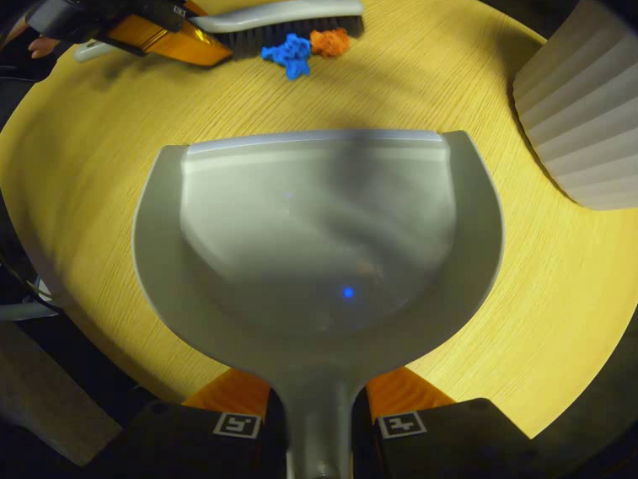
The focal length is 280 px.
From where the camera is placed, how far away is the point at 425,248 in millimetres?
156

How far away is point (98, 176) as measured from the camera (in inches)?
7.83

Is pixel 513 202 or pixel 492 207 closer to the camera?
pixel 492 207

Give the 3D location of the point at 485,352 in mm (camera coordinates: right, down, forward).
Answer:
(154, 121, 196)

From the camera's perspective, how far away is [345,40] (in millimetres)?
190

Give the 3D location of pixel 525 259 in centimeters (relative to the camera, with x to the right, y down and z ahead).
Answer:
(19.0, 2.3, 19.5)

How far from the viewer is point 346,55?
19.8 cm

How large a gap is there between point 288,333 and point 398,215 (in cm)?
10.4

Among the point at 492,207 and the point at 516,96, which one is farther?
the point at 516,96

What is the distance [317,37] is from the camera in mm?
181

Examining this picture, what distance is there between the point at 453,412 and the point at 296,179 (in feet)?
0.529

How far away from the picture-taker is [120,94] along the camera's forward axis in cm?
19.8

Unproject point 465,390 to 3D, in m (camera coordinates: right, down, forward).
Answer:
(0.142, 0.168, 0.196)

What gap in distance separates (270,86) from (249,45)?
56 millimetres

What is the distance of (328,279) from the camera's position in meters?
0.160

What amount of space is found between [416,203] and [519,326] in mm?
183

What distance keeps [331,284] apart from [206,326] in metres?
0.077

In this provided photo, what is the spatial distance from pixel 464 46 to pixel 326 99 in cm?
19.7

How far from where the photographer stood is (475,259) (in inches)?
5.00

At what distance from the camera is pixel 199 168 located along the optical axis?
0.168 metres
